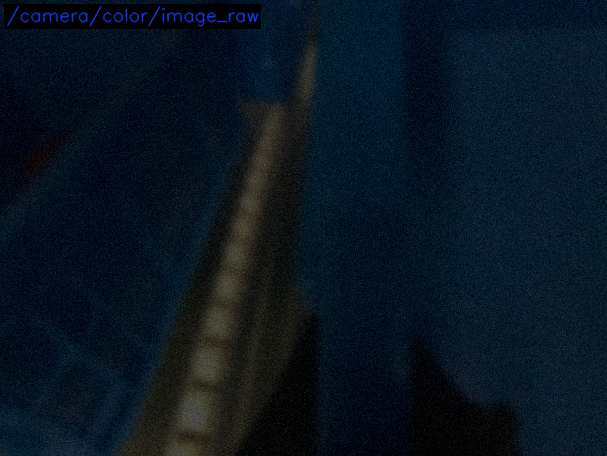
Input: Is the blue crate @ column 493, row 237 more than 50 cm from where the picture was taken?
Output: no
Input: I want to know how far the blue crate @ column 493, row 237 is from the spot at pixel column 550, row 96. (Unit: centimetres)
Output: 10.9
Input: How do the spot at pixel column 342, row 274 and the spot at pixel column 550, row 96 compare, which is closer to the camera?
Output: spot at pixel column 342, row 274
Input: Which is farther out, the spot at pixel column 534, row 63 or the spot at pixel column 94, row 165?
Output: spot at pixel column 534, row 63
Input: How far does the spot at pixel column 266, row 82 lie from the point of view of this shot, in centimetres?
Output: 48.7
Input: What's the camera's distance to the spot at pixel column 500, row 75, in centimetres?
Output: 25.8
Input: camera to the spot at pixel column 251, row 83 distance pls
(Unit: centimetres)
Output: 48.9
